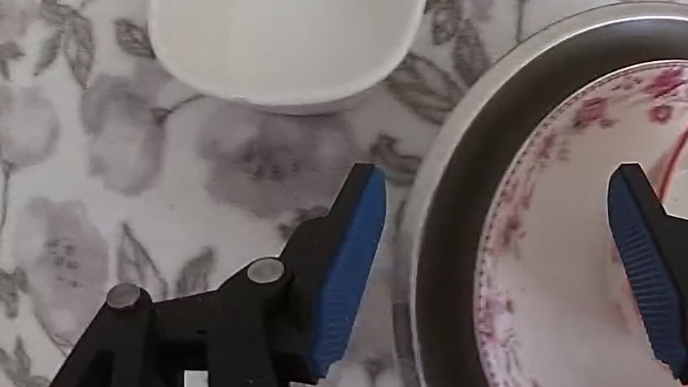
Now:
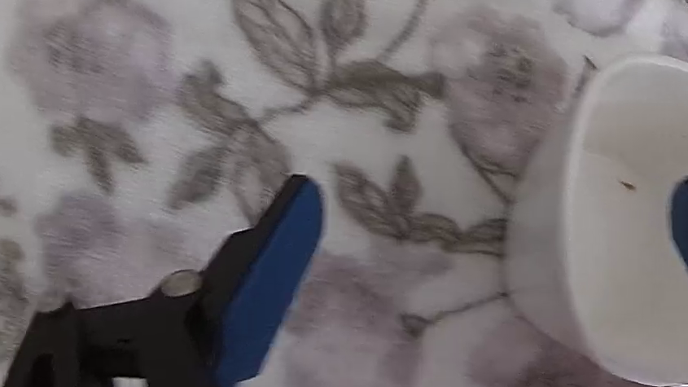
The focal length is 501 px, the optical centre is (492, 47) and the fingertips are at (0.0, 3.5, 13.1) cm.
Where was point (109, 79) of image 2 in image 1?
[7, 19]
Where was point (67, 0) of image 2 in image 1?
out of view
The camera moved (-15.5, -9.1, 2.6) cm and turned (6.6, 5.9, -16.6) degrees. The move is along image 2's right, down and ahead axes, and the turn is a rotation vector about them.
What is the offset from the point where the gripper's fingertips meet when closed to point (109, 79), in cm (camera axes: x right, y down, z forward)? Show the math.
In image 1: (7, 19)
Lens distortion: too large to triangulate
Estimated depth ≈ 13.7 cm
Right of the camera ≈ -13.4 cm
Down from the camera ≈ 1.1 cm
Offset = (right, down, depth) - fingertips = (-13.4, 1.1, 13.7) - (0.0, 3.5, 13.1) = (-13.4, -2.4, 0.6) cm
Would closing now pinch that exact spot? no
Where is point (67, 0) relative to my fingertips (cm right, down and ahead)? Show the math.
In image 1: out of view, so can't triangulate
Estimated depth ≈ 13.8 cm
Right of the camera ≈ -16.1 cm
Down from the camera ≈ -1.8 cm
Offset = (right, down, depth) - fingertips = (-16.1, -1.8, 13.8) - (0.0, 3.5, 13.1) = (-16.1, -5.3, 0.7) cm
Would closing now pinch that exact spot? no
